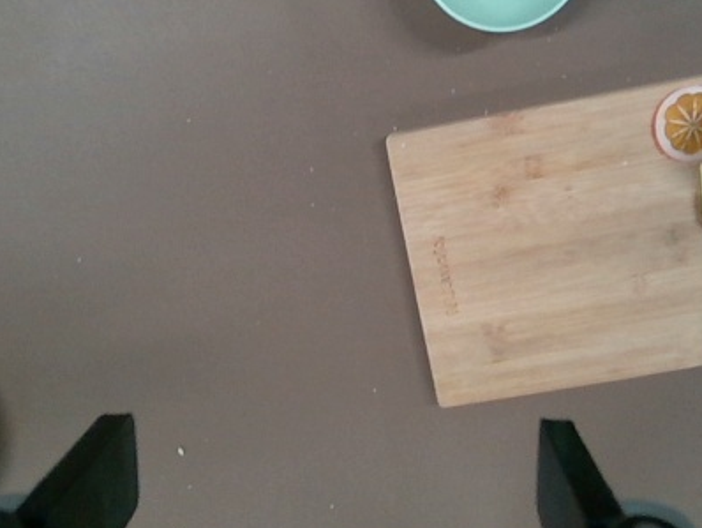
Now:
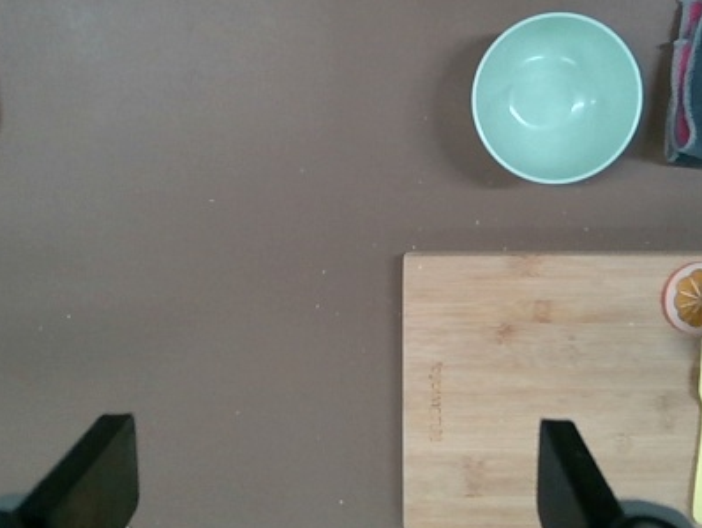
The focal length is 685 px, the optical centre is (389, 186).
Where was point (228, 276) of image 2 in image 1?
[220, 191]
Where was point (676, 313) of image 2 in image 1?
[669, 143]
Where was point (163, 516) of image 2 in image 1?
[209, 432]
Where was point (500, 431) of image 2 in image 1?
[513, 294]
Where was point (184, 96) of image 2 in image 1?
[139, 21]
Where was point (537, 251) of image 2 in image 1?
[518, 108]
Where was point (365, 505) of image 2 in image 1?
[398, 389]
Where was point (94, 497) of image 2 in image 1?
on the gripper
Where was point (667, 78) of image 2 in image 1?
out of view
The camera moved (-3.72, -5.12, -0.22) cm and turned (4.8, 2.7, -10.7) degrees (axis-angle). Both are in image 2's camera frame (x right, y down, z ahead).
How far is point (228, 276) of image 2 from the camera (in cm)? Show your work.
Same point in image 1: (220, 191)
Lens distortion: small
Corrected for the turn = (220, 191) rotated by (-4.8, -2.7, 10.7) degrees = (182, 214)
Parallax in y = 214 - 276 = -62 px
Pixels from centre = 214 - 186 = 28 px
Depth = (focal length * move down - pixels from centre * move ahead) / parallax = (685 * (-5.12) - 28 * (-0.22)) / (-62) = (-3507.2 - (-6.16)) / (-62) = -3501.04 / (-62) = 56.5 cm
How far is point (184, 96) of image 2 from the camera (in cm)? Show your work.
Same point in image 1: (139, 21)
Lens distortion: small
Corrected for the turn = (139, 21) rotated by (-4.8, -2.7, 10.7) degrees = (137, 32)
Parallax in y = 32 - 96 = -64 px
Pixels from centre = 32 - 186 = -154 px
Depth = (focal length * move down - pixels from centre * move ahead) / parallax = (685 * (-5.12) - (-154) * (-0.22)) / (-64) = (-3507.2 - 33.88) / (-64) = -3541.08 / (-64) = 55.3 cm
